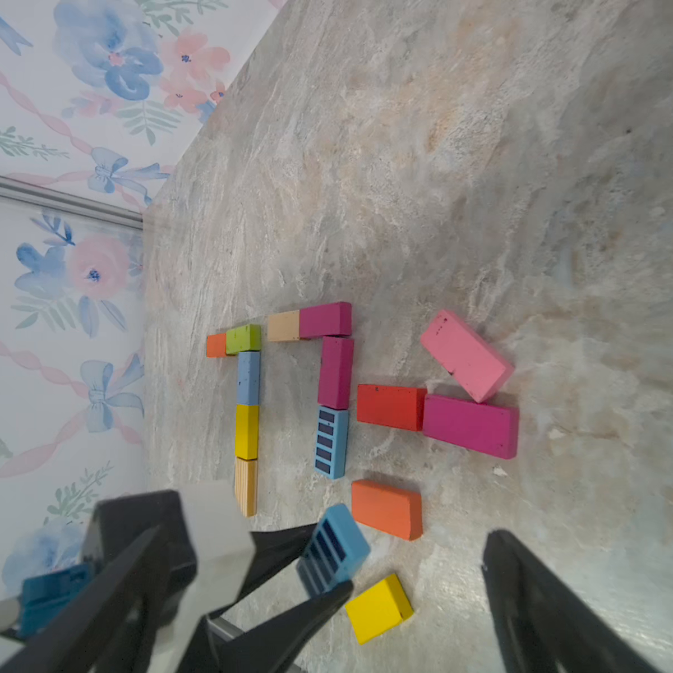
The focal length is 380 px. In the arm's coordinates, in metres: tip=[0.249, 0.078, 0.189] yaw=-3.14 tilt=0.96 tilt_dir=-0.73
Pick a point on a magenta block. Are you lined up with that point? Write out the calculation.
Magenta block: at (467, 424)
Where the gripper would land, going straight down: (567, 458)
Error right in the image ≈ -0.055 m
Error up in the image ≈ 0.016 m
Image right, in the arm's axes = (cos(yaw), sin(yaw)) = (cos(-3.14), sin(-3.14)) = (-1.000, -0.002)
Image up, in the arm's axes = (-sin(yaw), cos(yaw)) = (0.002, -1.000)
Move = error right · image right + error up · image up = -0.055 · (-1.000, -0.002) + 0.016 · (0.002, -1.000) = (0.055, -0.016) m
Target = tip + move = (0.249, 0.078) + (0.055, -0.016) = (0.304, 0.062) m
Length of the move = √(0.055² + (-0.016)²) = 0.057 m
Lined up (within 0.02 m)? 0.057 ≥ 0.02, so no
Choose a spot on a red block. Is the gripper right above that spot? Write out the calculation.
Red block: at (388, 405)
Where the gripper would land, going straight down: (567, 458)
Error right in the image ≈ -0.121 m
Error up in the image ≈ 0.025 m
Image right, in the arm's axes = (cos(yaw), sin(yaw)) = (cos(-3.14), sin(-3.14)) = (-1.000, -0.002)
Image up, in the arm's axes = (-sin(yaw), cos(yaw)) = (0.002, -1.000)
Move = error right · image right + error up · image up = -0.121 · (-1.000, -0.002) + 0.025 · (0.002, -1.000) = (0.121, -0.025) m
Target = tip + move = (0.249, 0.078) + (0.121, -0.025) = (0.370, 0.053) m
Length of the move = √(0.121² + (-0.025)²) = 0.124 m
Lined up (within 0.02 m)? 0.124 ≥ 0.02, so no
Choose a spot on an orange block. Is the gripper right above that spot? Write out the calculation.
Orange block: at (385, 508)
Where the gripper would land, going straight down: (567, 458)
Error right in the image ≈ -0.127 m
Error up in the image ≈ -0.051 m
Image right, in the arm's axes = (cos(yaw), sin(yaw)) = (cos(-3.14), sin(-3.14)) = (-1.000, -0.002)
Image up, in the arm's axes = (-sin(yaw), cos(yaw)) = (0.002, -1.000)
Move = error right · image right + error up · image up = -0.127 · (-1.000, -0.002) + (-0.051) · (0.002, -1.000) = (0.127, 0.051) m
Target = tip + move = (0.249, 0.078) + (0.127, 0.051) = (0.376, 0.129) m
Length of the move = √(0.127² + 0.051²) = 0.137 m
Lined up (within 0.02 m)? 0.137 ≥ 0.02, so no
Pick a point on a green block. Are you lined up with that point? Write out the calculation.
Green block: at (243, 337)
Where the gripper would land, going straight down: (567, 458)
Error right in the image ≈ -0.351 m
Error up in the image ≈ 0.094 m
Image right, in the arm's axes = (cos(yaw), sin(yaw)) = (cos(-3.14), sin(-3.14)) = (-1.000, -0.002)
Image up, in the arm's axes = (-sin(yaw), cos(yaw)) = (0.002, -1.000)
Move = error right · image right + error up · image up = -0.351 · (-1.000, -0.002) + 0.094 · (0.002, -1.000) = (0.351, -0.093) m
Target = tip + move = (0.249, 0.078) + (0.351, -0.093) = (0.600, -0.015) m
Length of the move = √(0.351² + (-0.093)²) = 0.363 m
Lined up (within 0.02 m)? 0.363 ≥ 0.02, so no
